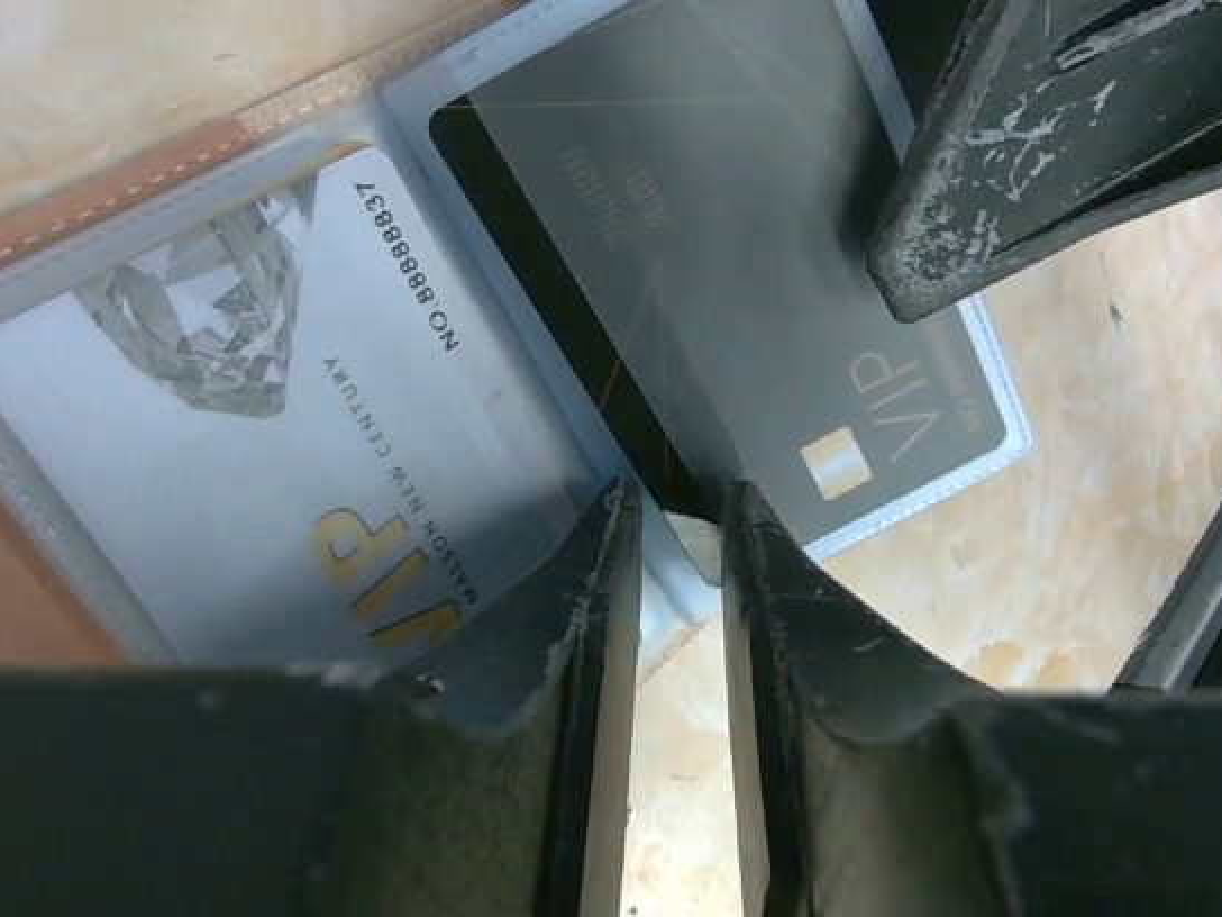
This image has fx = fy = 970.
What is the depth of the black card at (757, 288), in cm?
15.0
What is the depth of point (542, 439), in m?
0.14
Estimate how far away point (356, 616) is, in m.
0.12
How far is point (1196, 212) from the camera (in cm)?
29.9
